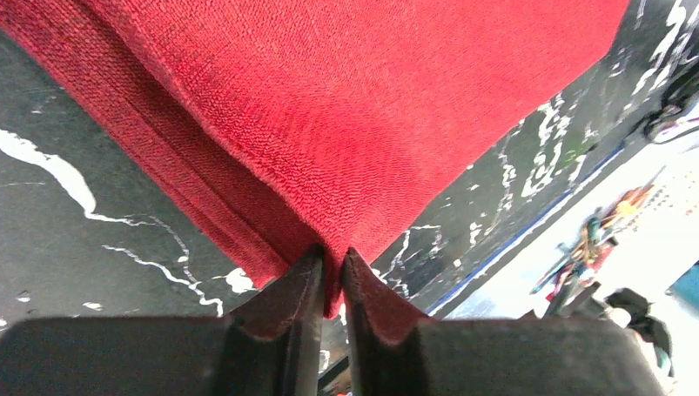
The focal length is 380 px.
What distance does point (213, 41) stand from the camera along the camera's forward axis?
0.344 ft

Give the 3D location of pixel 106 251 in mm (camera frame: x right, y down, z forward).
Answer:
(-88, 20, 133)

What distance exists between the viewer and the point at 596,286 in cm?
102.7

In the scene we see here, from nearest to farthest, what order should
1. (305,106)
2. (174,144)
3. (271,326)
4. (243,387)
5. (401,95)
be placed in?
(243,387) < (271,326) < (174,144) < (305,106) < (401,95)

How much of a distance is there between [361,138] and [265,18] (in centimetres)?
5.9

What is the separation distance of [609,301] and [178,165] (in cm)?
256.5

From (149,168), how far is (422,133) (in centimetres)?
11.9

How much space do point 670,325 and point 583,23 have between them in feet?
8.859

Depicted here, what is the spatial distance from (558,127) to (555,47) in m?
0.116

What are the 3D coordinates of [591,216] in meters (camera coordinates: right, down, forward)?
(0.376, 0.029, 0.591)

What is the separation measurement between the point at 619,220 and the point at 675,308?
207.5 cm

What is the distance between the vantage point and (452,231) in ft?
1.002

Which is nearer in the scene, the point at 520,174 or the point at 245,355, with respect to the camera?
the point at 245,355

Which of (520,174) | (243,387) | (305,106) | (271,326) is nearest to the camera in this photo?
(243,387)

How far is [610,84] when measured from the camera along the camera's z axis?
30.9cm

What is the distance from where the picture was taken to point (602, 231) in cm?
68.9

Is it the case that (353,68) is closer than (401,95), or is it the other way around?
(353,68)

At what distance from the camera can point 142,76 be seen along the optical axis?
10.0 centimetres

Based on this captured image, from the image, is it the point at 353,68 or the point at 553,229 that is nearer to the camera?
the point at 353,68

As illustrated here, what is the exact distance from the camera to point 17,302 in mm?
124

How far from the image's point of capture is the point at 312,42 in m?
0.126

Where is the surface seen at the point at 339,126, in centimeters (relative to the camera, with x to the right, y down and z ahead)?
(-0.4, -2.7, 14.5)

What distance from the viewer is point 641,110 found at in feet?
1.327
